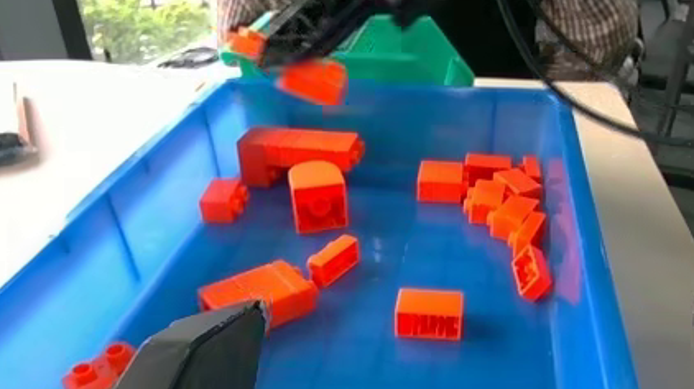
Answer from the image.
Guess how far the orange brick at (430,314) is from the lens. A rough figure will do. I'd estimate 294 millimetres.
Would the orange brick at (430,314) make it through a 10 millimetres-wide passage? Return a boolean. False
